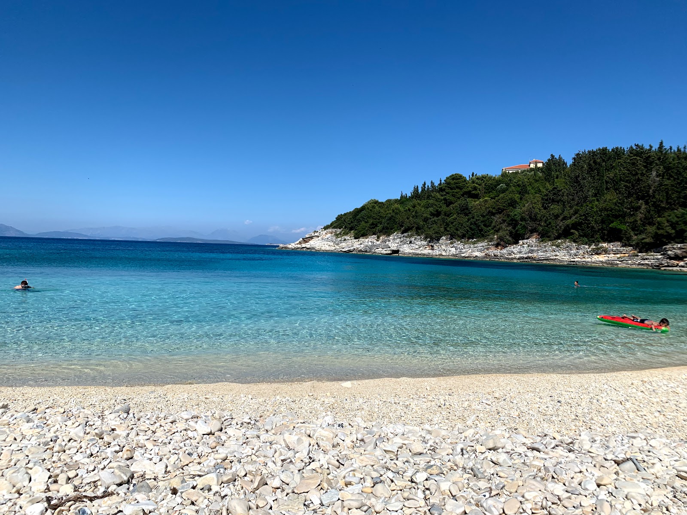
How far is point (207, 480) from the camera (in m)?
4.383
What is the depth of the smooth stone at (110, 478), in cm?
431.2
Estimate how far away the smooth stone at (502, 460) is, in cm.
501.2
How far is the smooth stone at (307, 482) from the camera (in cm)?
443.8
